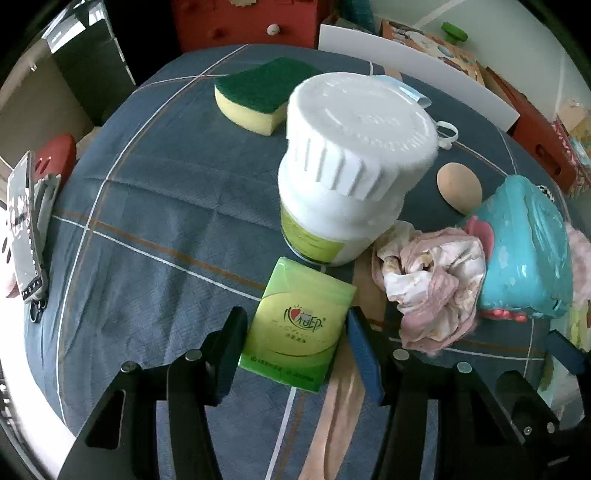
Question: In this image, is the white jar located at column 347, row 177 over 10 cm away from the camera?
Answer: No.

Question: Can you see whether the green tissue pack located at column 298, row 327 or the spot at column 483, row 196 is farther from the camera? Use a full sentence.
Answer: Between the green tissue pack located at column 298, row 327 and the spot at column 483, row 196, the more distant from the lens is the spot at column 483, row 196.

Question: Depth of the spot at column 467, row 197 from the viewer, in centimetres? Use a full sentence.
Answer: Relative to the camera, the spot at column 467, row 197 sits at a depth of 14.8 cm.

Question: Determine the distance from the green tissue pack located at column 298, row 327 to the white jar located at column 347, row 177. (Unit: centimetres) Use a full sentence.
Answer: The vector from the green tissue pack located at column 298, row 327 to the white jar located at column 347, row 177 has a length of 7.8 cm.

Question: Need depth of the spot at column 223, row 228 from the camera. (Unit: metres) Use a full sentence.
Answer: The spot at column 223, row 228 sits 0.145 m from the camera.

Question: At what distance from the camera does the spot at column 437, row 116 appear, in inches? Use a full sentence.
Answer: The spot at column 437, row 116 appears at a camera distance of 7.7 in.

